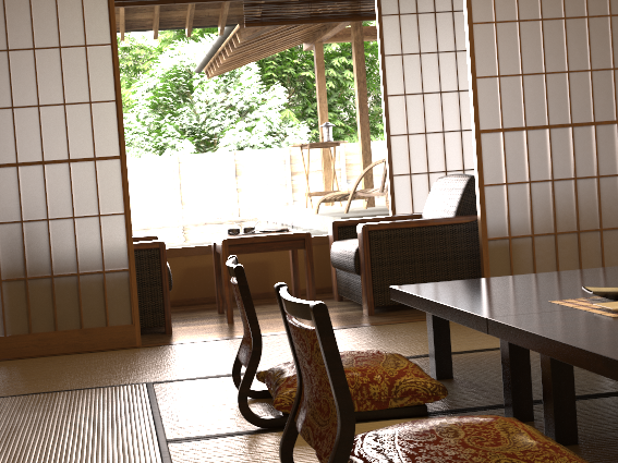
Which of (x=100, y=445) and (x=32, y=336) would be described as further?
(x=32, y=336)

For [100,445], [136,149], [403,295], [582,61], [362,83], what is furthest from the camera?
[136,149]

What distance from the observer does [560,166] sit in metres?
9.09

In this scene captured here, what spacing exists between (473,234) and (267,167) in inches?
293

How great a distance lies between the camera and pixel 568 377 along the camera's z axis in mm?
2821

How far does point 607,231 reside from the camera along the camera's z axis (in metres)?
9.05

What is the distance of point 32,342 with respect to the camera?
491cm

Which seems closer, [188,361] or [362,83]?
[188,361]

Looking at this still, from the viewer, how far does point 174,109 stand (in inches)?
679

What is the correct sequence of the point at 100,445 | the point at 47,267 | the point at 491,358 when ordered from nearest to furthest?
the point at 100,445 → the point at 491,358 → the point at 47,267

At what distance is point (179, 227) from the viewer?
38.5 feet

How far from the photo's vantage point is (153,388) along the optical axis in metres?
3.95

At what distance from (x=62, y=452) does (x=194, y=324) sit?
271 centimetres

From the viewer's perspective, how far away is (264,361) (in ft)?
14.5

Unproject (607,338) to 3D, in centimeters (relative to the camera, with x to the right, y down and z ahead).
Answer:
(74, 27, 250)

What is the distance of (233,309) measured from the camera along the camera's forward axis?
20.6ft

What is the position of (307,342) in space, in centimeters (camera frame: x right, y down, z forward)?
(0, 25, 219)

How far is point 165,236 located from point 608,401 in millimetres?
6720

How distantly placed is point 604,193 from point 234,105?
34.9 ft

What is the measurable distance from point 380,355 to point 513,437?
1.18 meters

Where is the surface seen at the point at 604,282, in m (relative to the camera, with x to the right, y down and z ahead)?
(1.06, 0.18, 3.60)

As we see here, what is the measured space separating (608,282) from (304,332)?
1.77 meters

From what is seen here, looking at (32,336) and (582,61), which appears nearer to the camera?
(32,336)
